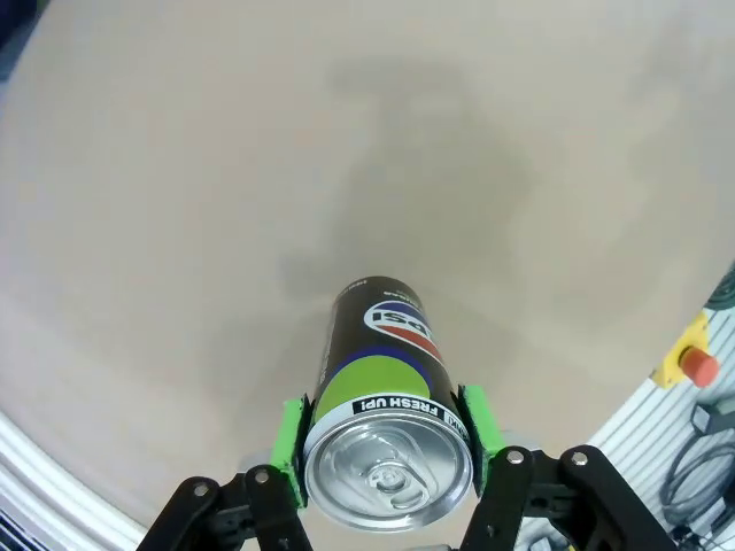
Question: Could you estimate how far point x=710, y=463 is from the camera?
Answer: Roughly 51.0 cm from the viewpoint.

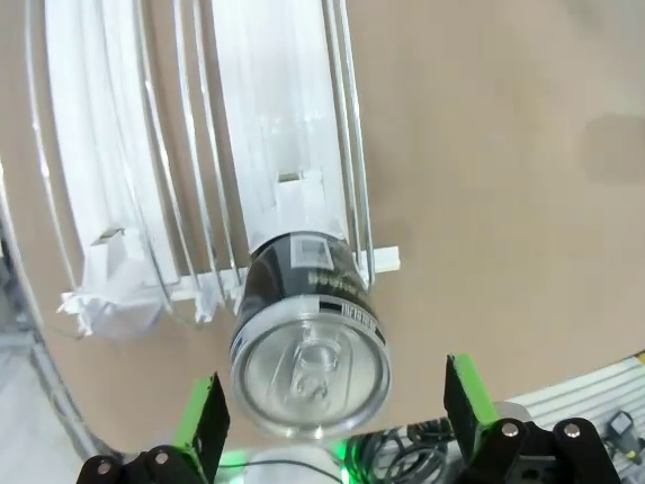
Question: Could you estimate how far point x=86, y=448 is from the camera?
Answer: Roughly 137.7 cm from the viewpoint.

